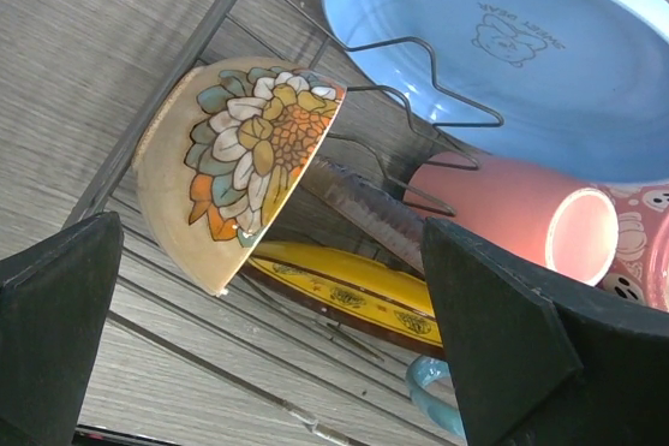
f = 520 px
Question: If the photo were rotated a quarter turn counterclockwise, would the light blue plate located at (566, 48) end up nearer the top or bottom?
Answer: top

Question: If someone blew on the light blue plate located at (566, 48) from the side facing away from the middle of the photo, which way would it drift in the image, left or right?
Answer: left

